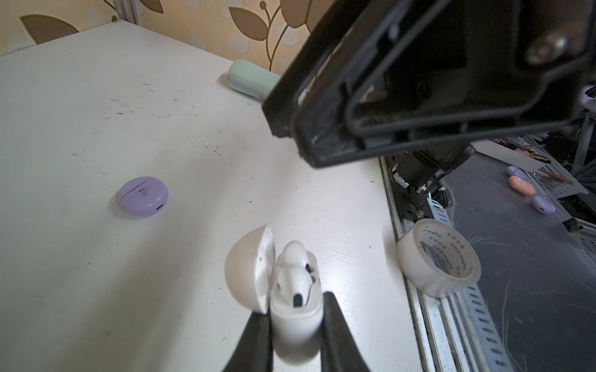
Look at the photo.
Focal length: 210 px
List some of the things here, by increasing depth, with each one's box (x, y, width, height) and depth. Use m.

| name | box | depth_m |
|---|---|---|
| purple earbud case | [117, 177, 51, 40] | 0.243 |
| white tape roll | [397, 219, 84, 78] | 0.336 |
| mint green case | [228, 60, 52, 40] | 0.452 |
| purple earbud case | [506, 166, 21, 14] | 0.609 |

